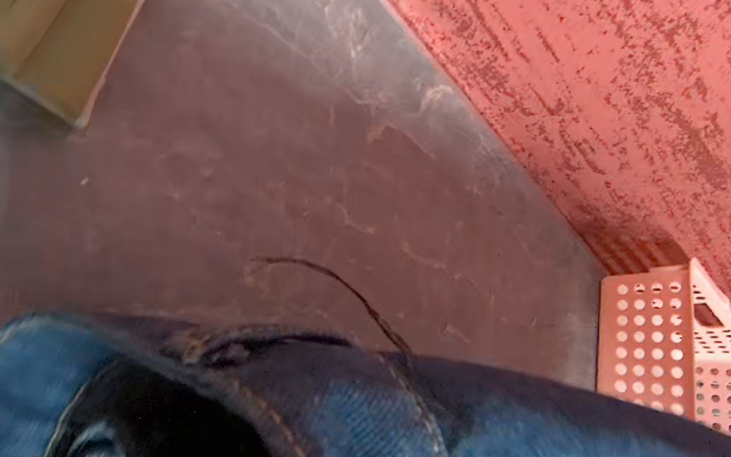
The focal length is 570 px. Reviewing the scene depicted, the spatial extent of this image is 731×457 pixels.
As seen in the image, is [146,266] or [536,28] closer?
[146,266]

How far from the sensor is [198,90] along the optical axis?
0.887 feet

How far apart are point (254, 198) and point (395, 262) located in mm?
118

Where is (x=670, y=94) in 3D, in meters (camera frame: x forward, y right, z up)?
(0.441, 0.221, 0.094)

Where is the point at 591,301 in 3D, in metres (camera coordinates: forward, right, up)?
(0.597, 0.218, -0.064)

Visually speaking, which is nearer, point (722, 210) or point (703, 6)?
point (703, 6)

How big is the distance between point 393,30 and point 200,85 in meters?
0.174

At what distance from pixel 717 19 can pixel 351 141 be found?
0.795ft

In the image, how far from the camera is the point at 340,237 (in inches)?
13.26

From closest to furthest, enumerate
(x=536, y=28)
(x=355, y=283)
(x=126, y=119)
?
(x=126, y=119) → (x=355, y=283) → (x=536, y=28)

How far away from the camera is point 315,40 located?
337 millimetres

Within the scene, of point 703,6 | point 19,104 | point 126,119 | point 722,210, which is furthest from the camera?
point 722,210

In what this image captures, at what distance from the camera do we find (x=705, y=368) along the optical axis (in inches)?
29.16

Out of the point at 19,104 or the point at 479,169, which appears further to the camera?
the point at 479,169

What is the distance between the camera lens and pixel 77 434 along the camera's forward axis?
0.666 ft

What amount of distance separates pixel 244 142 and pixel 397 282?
139mm

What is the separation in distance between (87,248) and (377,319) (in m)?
0.180

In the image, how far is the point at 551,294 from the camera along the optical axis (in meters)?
0.535

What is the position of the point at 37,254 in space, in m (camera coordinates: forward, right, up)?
(0.208, -0.126, -0.009)

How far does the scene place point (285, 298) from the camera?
301 millimetres

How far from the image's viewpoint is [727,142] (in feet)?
1.536

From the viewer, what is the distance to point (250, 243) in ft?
0.939

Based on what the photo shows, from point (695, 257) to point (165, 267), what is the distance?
556 mm
